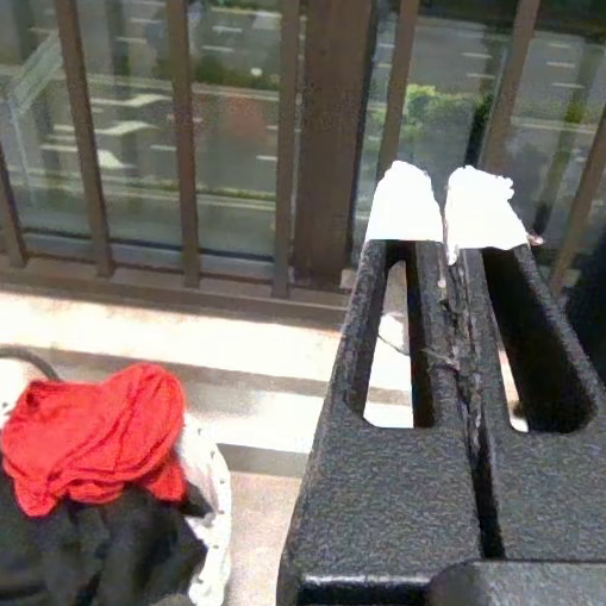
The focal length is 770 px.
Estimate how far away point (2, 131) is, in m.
1.037
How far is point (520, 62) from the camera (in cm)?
87.8
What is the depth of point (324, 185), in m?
0.994
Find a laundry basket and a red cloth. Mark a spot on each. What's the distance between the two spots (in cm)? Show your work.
Laundry basket: at (208, 506), depth ≈ 94.2 cm
Red cloth: at (92, 435), depth ≈ 88.9 cm
Difference across the image ≈ 16.1 cm
Depth difference = 94.2 - 88.9 = 5.3 cm
Distance = √(difference across the image² + depth difference²) = √(16.1² + 5.3²) = 16.9 cm
